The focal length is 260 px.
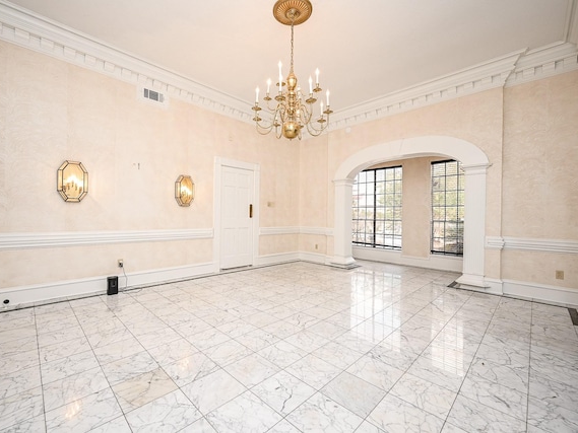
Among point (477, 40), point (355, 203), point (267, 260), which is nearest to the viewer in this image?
point (477, 40)

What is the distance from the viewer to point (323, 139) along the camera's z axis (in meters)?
7.37

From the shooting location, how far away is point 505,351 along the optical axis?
2729 mm

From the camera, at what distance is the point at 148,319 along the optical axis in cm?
321

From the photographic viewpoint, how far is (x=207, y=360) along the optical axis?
2.37 m

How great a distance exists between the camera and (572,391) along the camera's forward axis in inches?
84.1

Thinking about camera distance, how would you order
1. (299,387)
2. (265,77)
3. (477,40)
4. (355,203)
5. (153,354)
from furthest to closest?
(355,203), (265,77), (477,40), (153,354), (299,387)

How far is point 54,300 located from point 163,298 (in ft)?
4.95

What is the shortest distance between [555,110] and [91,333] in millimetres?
7293

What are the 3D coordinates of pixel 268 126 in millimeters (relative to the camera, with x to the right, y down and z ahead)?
(-552, -2370, 6836)

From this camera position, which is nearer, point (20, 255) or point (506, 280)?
point (20, 255)

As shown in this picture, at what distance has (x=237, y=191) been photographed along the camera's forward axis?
6255 mm

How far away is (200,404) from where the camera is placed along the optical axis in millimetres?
1819

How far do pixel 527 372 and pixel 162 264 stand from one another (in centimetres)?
522

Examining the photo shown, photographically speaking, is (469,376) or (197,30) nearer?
(469,376)

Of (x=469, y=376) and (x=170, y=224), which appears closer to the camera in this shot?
(x=469, y=376)

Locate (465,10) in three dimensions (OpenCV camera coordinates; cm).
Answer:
(229, -268, 351)

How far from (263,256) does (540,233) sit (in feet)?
17.7

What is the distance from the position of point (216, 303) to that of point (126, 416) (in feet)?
7.26

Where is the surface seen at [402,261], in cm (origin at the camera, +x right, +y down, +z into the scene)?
(322, 127, 764)

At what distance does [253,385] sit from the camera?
204cm

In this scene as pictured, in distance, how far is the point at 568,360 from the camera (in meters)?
2.59

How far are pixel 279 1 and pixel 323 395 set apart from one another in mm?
4126
